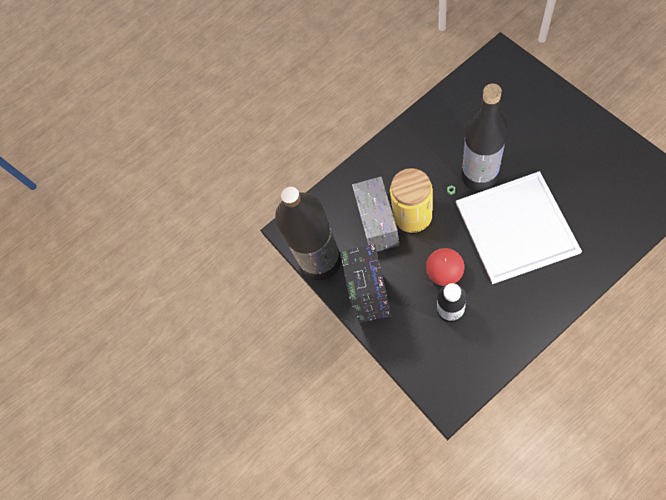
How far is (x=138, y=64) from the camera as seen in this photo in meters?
2.570

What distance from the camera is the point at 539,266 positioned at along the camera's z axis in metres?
1.220

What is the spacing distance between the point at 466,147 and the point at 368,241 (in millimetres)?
265

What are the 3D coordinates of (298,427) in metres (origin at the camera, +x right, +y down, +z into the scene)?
(-0.108, 0.555, 1.926)

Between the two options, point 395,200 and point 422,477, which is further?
point 422,477

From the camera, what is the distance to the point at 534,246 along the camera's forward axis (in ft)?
4.081

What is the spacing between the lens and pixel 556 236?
1.245 meters

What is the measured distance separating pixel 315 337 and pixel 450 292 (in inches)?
38.20

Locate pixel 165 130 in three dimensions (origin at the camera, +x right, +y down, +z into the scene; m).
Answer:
(-0.662, -0.472, 2.424)

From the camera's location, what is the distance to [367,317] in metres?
1.213

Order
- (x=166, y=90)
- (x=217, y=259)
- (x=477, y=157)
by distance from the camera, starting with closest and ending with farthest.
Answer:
1. (x=477, y=157)
2. (x=217, y=259)
3. (x=166, y=90)

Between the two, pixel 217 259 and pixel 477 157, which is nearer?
pixel 477 157

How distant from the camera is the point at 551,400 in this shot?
184.5cm

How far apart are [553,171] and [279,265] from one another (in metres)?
1.085

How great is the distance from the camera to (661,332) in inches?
73.63

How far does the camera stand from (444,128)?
1378 millimetres

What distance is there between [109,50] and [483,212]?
199.8cm
